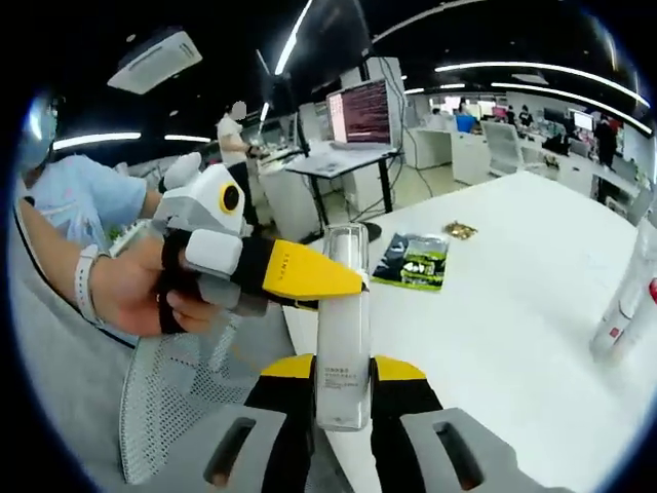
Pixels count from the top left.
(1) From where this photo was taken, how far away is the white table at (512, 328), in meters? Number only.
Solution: 0.209
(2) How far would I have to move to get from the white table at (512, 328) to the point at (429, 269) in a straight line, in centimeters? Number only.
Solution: 16.6
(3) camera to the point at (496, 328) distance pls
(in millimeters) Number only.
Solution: 219
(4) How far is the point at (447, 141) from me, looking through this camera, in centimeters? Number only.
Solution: 293.4
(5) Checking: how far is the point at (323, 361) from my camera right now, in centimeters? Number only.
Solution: 9.8
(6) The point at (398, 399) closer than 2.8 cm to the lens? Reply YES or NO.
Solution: NO
